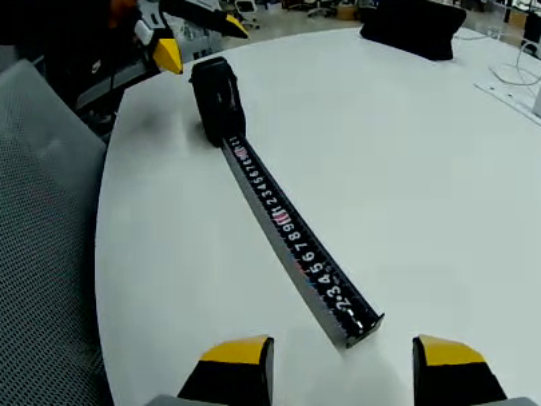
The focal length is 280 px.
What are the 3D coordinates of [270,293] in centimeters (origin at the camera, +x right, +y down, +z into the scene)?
(-0.1, 5.8, 17.8)

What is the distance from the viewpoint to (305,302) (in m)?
0.169

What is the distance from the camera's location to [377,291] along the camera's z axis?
0.164 metres

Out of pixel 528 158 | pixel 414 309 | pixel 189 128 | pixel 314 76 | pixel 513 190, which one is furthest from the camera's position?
pixel 314 76

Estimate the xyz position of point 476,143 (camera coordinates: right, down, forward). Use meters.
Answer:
(0.224, -0.069, 0.250)

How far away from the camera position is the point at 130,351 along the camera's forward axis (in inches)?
6.38

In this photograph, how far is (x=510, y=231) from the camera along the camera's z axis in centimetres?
16.8

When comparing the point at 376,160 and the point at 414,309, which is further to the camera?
the point at 376,160

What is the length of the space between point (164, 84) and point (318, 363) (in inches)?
21.55

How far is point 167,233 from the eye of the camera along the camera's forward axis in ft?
0.760

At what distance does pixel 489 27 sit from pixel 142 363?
6148 mm

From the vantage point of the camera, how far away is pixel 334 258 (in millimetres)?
187

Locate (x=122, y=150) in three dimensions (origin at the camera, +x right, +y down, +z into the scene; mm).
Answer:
(-210, -71, 353)

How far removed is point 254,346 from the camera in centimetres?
9.6

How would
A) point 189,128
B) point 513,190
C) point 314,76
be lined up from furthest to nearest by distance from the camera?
1. point 314,76
2. point 189,128
3. point 513,190

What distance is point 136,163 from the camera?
12.56 inches

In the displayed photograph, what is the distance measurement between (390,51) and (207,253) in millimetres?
537

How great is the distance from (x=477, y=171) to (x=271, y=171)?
7.91 inches

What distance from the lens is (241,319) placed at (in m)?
0.169

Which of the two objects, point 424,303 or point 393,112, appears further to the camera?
point 393,112

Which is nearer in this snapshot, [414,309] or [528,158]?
[414,309]

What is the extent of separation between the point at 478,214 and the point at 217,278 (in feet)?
0.696

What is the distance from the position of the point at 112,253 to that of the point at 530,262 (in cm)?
35.0
